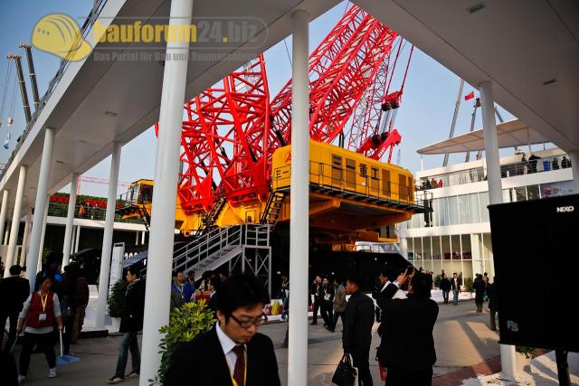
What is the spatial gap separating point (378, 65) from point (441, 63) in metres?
23.6

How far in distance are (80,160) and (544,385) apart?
48.2ft

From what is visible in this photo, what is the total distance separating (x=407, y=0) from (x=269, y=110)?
1624 cm

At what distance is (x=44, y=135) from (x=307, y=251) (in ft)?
31.2

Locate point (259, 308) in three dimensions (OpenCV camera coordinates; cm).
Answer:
(-15, 56, 181)

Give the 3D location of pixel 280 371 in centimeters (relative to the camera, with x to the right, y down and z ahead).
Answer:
(-15, 319, 667)

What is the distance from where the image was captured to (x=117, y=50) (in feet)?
21.6

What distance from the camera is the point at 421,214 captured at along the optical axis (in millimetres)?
40094

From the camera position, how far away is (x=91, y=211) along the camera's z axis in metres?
42.2

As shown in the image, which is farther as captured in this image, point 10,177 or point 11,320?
point 10,177

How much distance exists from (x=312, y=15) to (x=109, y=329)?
986cm

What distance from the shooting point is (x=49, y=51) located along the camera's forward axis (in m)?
8.55

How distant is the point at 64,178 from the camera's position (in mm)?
16859

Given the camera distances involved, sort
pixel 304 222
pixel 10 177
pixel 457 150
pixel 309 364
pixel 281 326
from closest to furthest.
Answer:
pixel 304 222, pixel 309 364, pixel 281 326, pixel 10 177, pixel 457 150

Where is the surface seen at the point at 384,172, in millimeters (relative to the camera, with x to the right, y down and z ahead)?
(5529, -1205, 21656)

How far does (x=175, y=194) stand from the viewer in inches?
161

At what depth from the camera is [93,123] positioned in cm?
995

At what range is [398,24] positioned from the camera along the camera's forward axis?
5891 millimetres

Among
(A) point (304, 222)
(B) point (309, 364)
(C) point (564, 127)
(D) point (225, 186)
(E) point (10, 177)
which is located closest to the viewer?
(A) point (304, 222)

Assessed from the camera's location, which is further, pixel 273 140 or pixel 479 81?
pixel 273 140

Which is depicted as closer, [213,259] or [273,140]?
[213,259]

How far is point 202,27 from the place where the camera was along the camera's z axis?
592 cm

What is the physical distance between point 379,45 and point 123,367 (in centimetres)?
2901
